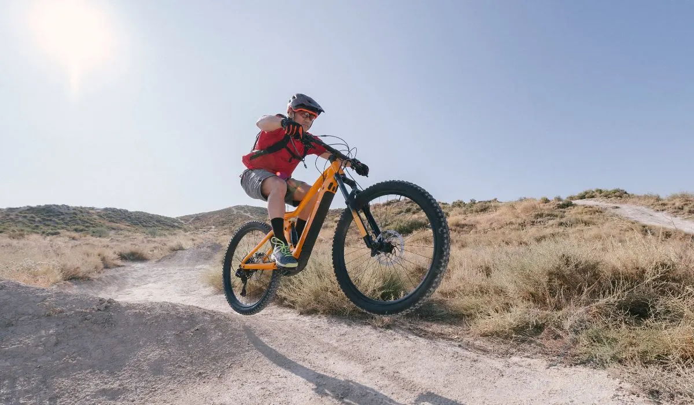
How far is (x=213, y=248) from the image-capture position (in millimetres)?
17969

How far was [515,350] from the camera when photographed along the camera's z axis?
3.48 m

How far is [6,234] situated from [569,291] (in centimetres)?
3652

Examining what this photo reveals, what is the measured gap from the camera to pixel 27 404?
2.15 m

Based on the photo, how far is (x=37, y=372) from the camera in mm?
2449

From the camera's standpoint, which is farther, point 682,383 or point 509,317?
point 509,317

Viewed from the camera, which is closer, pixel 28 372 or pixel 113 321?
pixel 28 372

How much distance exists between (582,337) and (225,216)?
225 feet

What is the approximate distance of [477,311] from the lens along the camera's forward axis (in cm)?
452

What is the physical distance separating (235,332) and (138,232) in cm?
4826

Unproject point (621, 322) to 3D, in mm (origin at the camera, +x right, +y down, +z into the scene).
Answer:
(2697, 1177, 3477)

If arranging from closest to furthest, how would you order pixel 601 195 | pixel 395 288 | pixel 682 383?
pixel 682 383 → pixel 395 288 → pixel 601 195

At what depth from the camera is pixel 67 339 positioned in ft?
9.37

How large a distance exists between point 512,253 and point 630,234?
5.60m

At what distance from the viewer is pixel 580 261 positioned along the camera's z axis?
15.4 ft

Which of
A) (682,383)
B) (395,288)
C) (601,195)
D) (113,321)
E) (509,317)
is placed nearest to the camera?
(682,383)

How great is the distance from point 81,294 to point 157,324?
1004mm

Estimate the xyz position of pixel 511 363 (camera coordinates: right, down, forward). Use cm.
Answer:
(146, 143, 315)

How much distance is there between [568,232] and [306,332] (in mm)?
12290

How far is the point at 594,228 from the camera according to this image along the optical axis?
45.0ft

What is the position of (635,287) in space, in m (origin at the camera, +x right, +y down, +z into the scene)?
(3.24, 0.95, 3.98)

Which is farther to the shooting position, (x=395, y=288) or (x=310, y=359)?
(x=395, y=288)

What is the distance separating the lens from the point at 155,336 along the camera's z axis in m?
3.14
